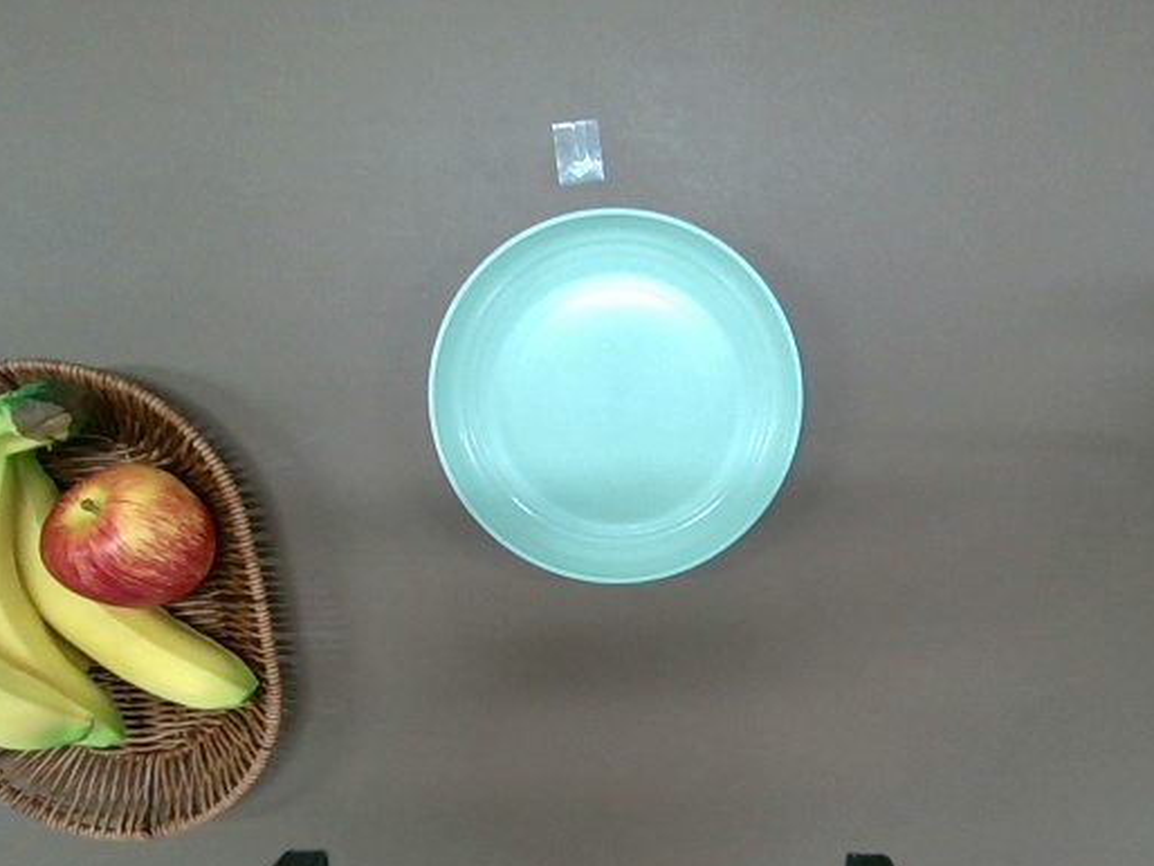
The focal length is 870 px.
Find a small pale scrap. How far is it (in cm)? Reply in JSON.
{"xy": [575, 149], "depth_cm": 45.2}
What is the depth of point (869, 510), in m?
0.502
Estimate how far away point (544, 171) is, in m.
0.454
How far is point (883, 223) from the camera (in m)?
0.462
